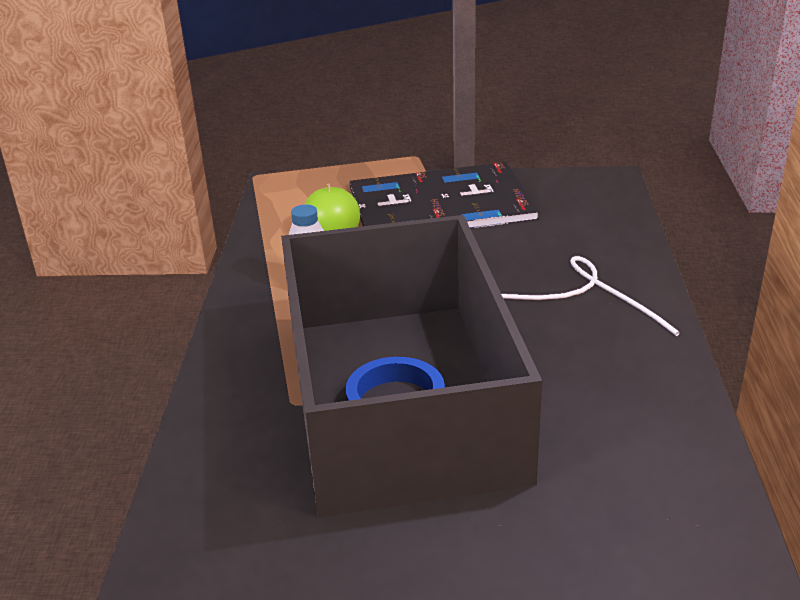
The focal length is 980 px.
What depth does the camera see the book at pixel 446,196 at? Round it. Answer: Roughly 1.3 m.
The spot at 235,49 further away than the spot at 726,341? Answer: Yes
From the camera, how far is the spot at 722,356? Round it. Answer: I'd estimate 2.3 m.
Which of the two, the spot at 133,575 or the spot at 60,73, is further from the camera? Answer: My answer is the spot at 60,73.
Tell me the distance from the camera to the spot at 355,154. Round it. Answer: The spot at 355,154 sits about 3.3 m away.
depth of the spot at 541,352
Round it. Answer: Depth: 1.1 m.
